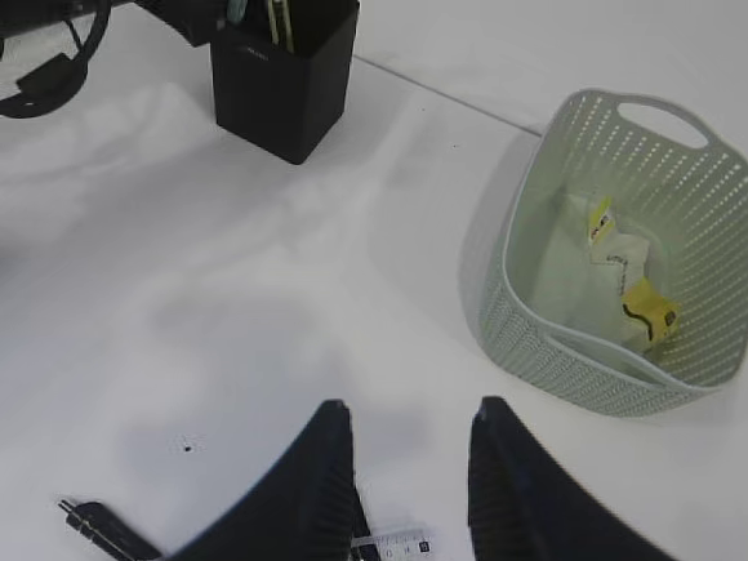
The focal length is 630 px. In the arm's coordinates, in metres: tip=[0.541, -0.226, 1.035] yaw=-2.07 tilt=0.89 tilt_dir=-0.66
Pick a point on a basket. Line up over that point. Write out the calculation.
Basket: at (516, 335)
Where the gripper would land: (312, 530)
Offset right in the image ≈ 0.110 m
Offset up in the image ≈ 0.102 m
Image right, in the arm's axes = (cos(yaw), sin(yaw)) = (cos(-2.07), sin(-2.07)) = (-0.479, -0.878)
Image up, in the arm's axes = (-sin(yaw), cos(yaw)) = (0.878, -0.479)
Move = offset right × image right + offset up × image up = 0.110 × (-0.479, -0.878) + 0.102 × (0.878, -0.479) = (0.037, -0.145) m
Goal = tip + move = (0.541, -0.226) + (0.037, -0.145) = (0.578, -0.371) m
Distance to move = √(0.037² + (-0.145)²) = 0.150 m
Lined up before moving (within 0.02 m)? 0.150 ≥ 0.02, so no
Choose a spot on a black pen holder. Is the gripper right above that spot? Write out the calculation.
Black pen holder: at (283, 76)
Where the gripper would land: (312, 530)
Offset right in the image ≈ -0.036 m
Offset up in the image ≈ 0.269 m
Image right, in the arm's axes = (cos(yaw), sin(yaw)) = (cos(-2.07), sin(-2.07)) = (-0.479, -0.878)
Image up, in the arm's axes = (-sin(yaw), cos(yaw)) = (0.878, -0.479)
Move = offset right × image right + offset up × image up = -0.036 × (-0.479, -0.878) + 0.269 × (0.878, -0.479) = (0.253, -0.097) m
Goal = tip + move = (0.541, -0.226) + (0.253, -0.097) = (0.794, -0.323) m
Distance to move = √(0.253² + (-0.097)²) = 0.271 m
Lined up (within 0.02 m)? 0.271 ≥ 0.02, so no
